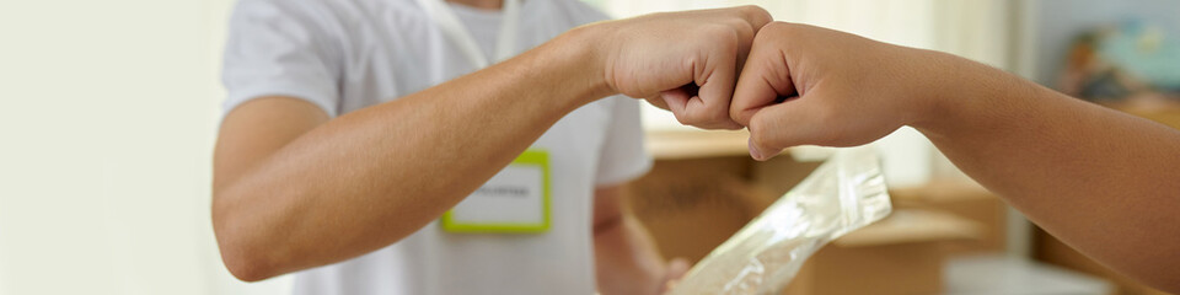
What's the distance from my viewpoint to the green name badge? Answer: 1.24 m
